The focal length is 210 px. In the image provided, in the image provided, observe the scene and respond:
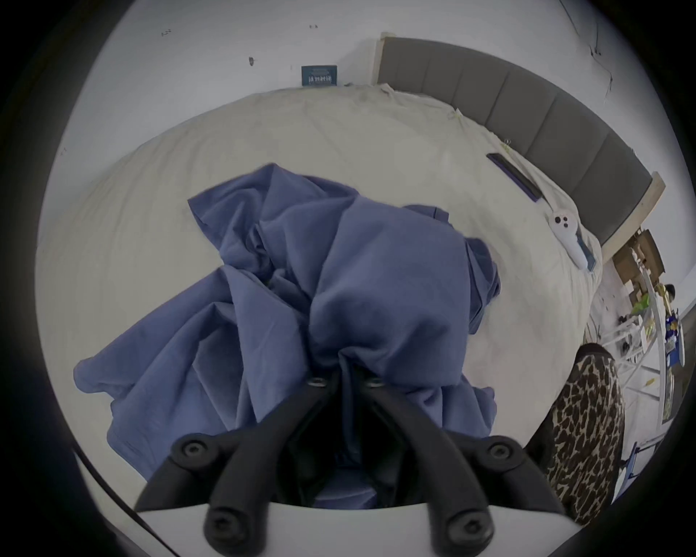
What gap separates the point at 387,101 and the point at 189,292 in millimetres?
711

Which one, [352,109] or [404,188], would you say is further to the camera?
[352,109]

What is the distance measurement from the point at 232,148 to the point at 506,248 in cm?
46.0

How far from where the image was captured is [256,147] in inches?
10.79

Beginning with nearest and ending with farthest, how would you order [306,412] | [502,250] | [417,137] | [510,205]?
[306,412] → [502,250] → [510,205] → [417,137]

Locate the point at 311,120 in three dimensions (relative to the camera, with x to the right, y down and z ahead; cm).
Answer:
(-7.8, -33.1, 34.3)

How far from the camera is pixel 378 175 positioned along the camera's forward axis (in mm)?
252

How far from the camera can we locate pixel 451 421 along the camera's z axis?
0.098 metres

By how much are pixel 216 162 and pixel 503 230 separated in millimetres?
449

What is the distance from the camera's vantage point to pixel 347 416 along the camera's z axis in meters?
0.085

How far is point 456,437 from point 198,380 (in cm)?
16.5

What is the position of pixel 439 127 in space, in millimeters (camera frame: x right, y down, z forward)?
(230, -383, 392)

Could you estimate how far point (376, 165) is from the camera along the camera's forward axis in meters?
0.265

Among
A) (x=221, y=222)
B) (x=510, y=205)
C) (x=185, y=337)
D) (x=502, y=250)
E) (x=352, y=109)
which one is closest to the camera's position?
(x=185, y=337)

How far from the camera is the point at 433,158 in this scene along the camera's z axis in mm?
298

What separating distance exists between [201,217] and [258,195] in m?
0.068

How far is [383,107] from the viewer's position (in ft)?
1.407

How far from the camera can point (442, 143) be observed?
13.27 inches

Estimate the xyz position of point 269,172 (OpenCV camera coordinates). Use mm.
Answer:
(-78, -106, 177)

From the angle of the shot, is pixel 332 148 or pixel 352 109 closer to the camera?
pixel 332 148

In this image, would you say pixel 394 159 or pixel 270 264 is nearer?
pixel 270 264

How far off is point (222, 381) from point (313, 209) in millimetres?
143

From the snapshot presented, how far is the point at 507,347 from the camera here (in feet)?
0.520
